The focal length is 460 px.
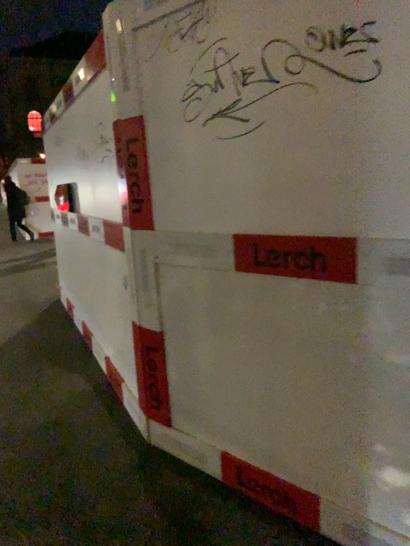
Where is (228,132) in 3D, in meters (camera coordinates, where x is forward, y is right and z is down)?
(1.72, 0.09, -0.51)

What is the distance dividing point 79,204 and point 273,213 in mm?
2214

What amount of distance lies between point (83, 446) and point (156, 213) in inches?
51.2

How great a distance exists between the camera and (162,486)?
205cm

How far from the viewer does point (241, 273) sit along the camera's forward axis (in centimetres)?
179

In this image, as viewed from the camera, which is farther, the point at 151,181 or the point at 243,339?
the point at 151,181

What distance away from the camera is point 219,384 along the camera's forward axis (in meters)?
2.01

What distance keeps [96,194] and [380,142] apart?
6.91ft

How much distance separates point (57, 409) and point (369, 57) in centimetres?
252

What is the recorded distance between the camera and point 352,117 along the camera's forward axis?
4.51ft

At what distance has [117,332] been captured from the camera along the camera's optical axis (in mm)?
2826

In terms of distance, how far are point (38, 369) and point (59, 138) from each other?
2.27 m

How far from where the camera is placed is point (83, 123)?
312cm

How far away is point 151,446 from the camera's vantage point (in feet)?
7.84

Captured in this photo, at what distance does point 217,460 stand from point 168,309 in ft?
2.37

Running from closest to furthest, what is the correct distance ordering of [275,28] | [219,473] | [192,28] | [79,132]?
[275,28]
[192,28]
[219,473]
[79,132]

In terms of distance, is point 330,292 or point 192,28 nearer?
point 330,292

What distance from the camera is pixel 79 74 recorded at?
2898mm

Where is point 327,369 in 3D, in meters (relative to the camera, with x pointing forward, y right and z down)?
(1.61, 0.43, 0.36)

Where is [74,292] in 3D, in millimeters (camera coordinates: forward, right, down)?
(4133, -1167, 228)

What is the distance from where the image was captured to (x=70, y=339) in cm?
411

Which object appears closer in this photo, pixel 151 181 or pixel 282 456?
pixel 282 456

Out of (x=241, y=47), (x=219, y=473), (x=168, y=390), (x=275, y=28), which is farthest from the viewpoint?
(x=168, y=390)
